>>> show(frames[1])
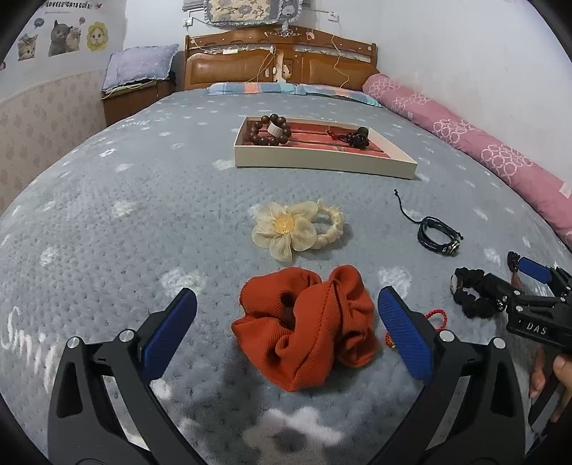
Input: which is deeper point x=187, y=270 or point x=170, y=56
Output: Point x=170, y=56.
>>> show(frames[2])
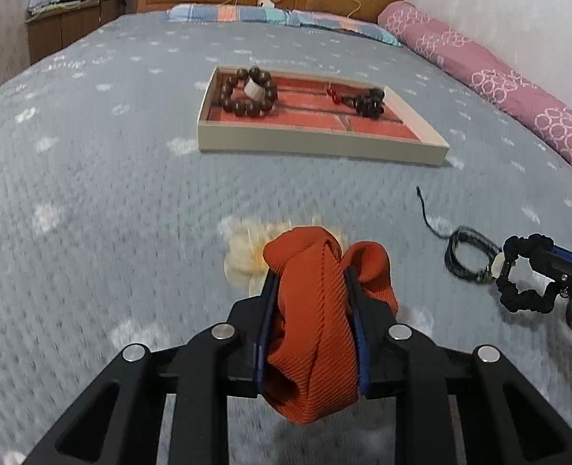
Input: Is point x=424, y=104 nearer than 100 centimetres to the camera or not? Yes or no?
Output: Yes.
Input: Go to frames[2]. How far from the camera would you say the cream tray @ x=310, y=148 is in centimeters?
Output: 32.9 centimetres.
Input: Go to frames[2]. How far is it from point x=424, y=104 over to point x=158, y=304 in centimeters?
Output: 64.8 centimetres.
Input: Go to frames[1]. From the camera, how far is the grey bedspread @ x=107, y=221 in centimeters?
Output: 20.2 centimetres.
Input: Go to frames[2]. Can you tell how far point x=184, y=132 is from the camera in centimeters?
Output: 34.0 centimetres.
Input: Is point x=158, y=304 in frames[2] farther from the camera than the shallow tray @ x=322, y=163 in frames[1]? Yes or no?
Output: No.
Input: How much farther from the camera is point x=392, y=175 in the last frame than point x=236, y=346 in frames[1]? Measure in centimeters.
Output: 20.7 centimetres.
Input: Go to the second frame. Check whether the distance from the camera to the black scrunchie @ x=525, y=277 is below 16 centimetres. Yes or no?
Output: No.
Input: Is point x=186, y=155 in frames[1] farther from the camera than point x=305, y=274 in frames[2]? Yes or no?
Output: Yes.
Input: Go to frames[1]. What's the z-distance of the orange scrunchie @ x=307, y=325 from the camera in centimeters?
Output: 9.4 centimetres.
